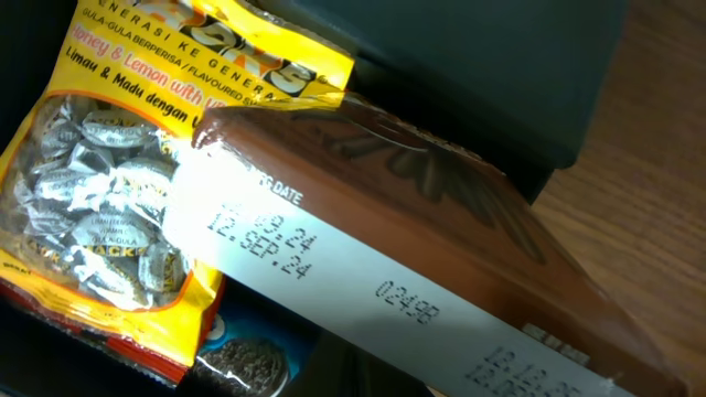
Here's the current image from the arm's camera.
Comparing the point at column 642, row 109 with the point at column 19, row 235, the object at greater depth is the point at column 642, row 109.
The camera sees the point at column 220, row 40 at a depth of 13.7 centimeters.
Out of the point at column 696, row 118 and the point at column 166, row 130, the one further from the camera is the point at column 696, row 118.
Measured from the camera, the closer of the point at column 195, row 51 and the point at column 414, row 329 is the point at column 414, row 329.
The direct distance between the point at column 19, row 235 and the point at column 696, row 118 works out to 32.6 centimeters.
